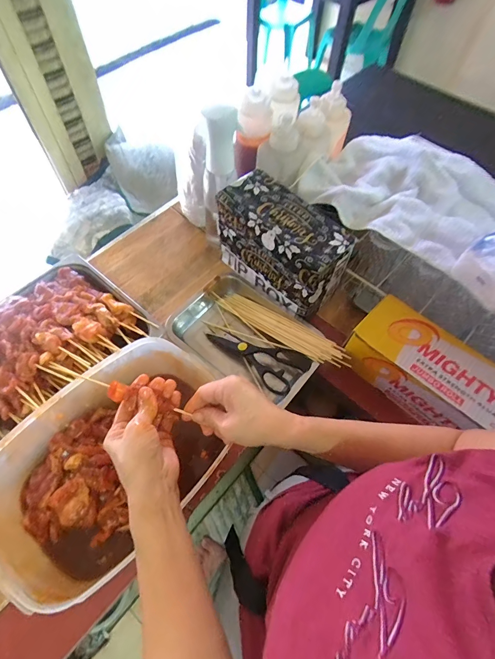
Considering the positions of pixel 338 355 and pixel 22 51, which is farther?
pixel 22 51

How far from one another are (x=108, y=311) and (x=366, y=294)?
493mm

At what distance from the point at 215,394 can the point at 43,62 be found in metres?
1.19

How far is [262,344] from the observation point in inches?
24.54

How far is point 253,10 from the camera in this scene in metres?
2.14

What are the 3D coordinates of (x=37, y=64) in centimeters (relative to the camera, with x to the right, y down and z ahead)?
(-59.3, -74.8, 96.5)

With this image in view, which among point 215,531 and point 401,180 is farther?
point 215,531

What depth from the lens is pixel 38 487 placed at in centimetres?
47.1

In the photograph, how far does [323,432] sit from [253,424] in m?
0.08

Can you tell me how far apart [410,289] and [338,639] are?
51.0cm

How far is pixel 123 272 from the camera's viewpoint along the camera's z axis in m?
0.70

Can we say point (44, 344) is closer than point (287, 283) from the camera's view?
Yes

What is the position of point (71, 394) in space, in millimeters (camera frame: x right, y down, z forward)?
(-245, 91, 477)

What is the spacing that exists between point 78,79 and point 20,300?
2.973ft

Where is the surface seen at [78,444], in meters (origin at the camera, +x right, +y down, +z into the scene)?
(-0.239, 0.163, 0.486)

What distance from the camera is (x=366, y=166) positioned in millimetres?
706

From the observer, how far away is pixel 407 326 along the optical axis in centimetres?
55.1

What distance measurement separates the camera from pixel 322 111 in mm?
679

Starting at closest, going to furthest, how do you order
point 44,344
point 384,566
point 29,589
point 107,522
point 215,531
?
point 384,566
point 29,589
point 107,522
point 44,344
point 215,531

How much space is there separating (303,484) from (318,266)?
0.31 meters

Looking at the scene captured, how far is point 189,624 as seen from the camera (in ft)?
1.01

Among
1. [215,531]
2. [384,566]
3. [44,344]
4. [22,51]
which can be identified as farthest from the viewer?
[215,531]

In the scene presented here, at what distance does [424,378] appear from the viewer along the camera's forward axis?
51.8 centimetres
